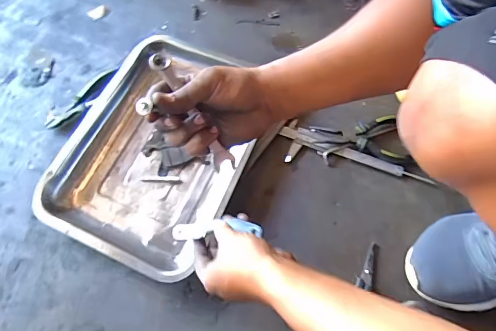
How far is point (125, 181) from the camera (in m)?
0.569
